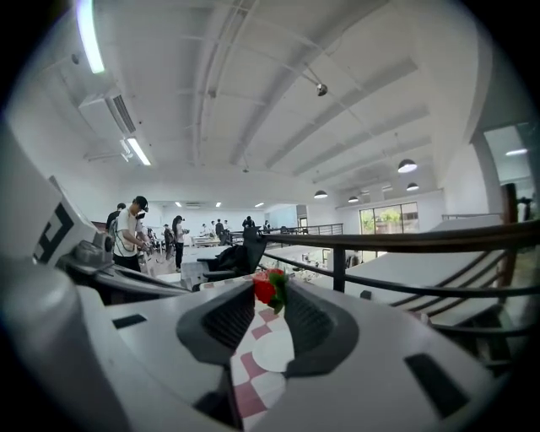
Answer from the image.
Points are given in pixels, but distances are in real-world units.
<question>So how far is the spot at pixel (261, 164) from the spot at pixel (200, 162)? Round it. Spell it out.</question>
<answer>two hundred eighteen centimetres</answer>
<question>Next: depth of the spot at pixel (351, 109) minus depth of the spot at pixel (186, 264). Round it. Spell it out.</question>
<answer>eighty-eight centimetres</answer>
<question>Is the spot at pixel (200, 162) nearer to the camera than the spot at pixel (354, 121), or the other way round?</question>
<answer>the spot at pixel (354, 121)</answer>
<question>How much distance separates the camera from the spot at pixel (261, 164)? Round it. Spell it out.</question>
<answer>four hundred sixty-seven centimetres</answer>
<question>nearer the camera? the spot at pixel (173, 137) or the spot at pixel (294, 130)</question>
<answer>the spot at pixel (173, 137)</answer>
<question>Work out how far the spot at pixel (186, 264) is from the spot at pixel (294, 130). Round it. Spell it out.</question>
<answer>three hundred seventy-nine centimetres</answer>
